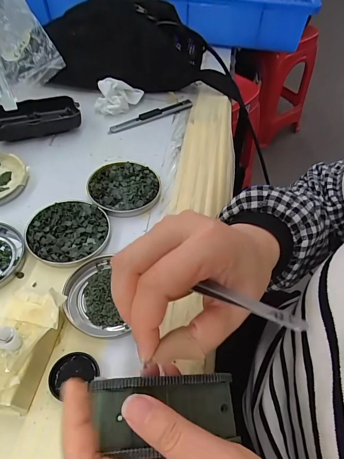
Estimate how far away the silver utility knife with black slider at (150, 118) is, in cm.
42.2
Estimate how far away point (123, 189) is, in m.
0.336
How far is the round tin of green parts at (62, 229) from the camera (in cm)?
30.2
